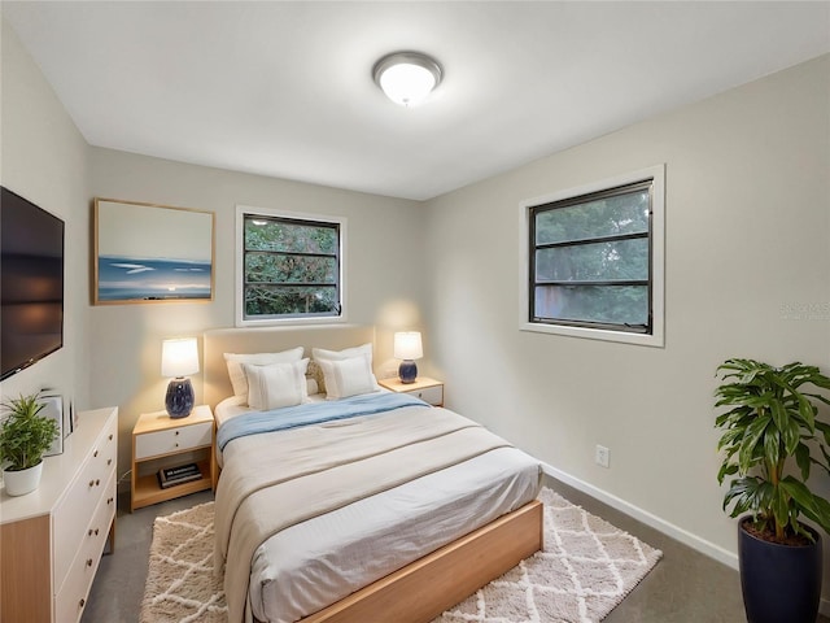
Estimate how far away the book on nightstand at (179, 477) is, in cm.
278.9
